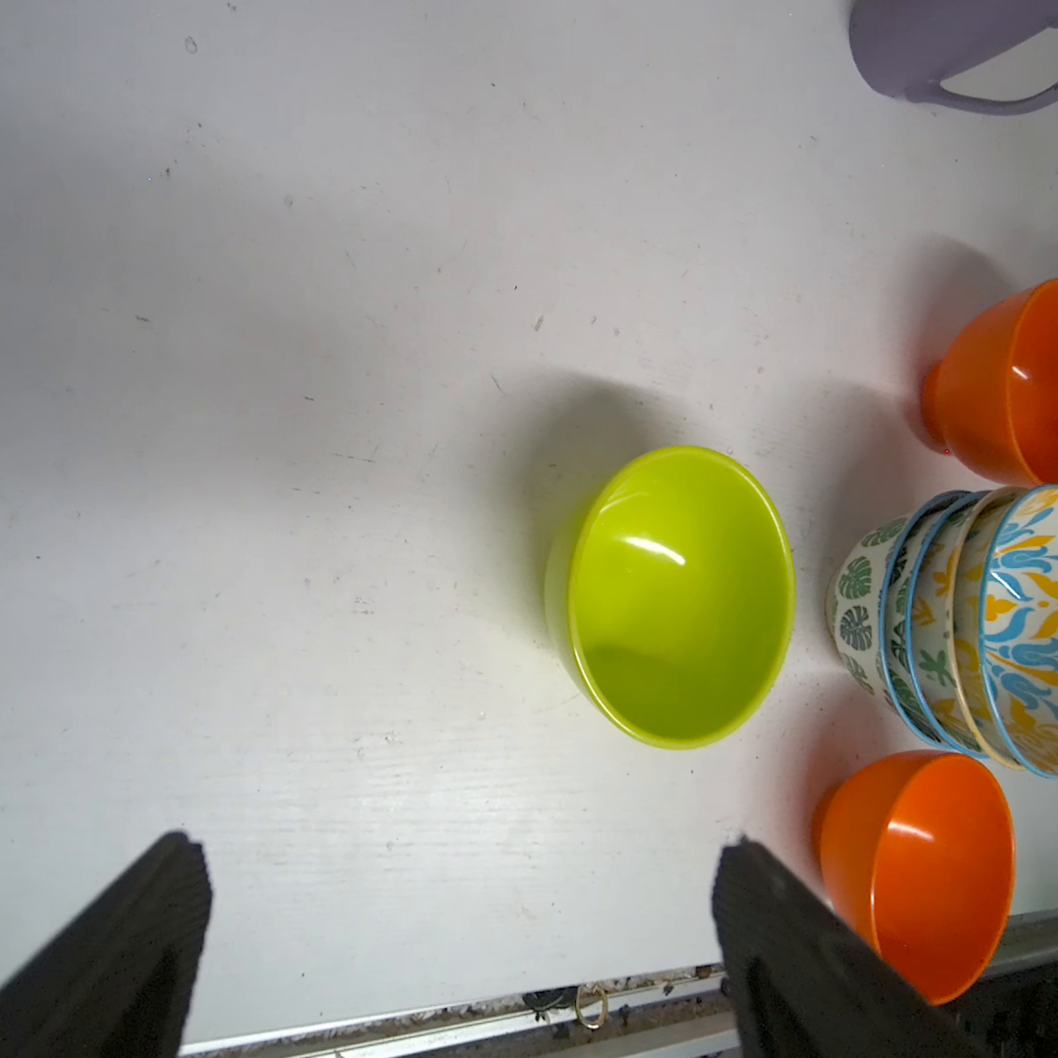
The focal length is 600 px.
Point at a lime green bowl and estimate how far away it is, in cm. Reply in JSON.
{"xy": [670, 563], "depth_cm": 28.0}
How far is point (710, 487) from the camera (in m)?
0.25
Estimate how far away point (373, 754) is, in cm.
24.7
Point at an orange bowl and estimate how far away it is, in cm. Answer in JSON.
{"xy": [915, 828], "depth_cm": 33.2}
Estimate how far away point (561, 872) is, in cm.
27.8
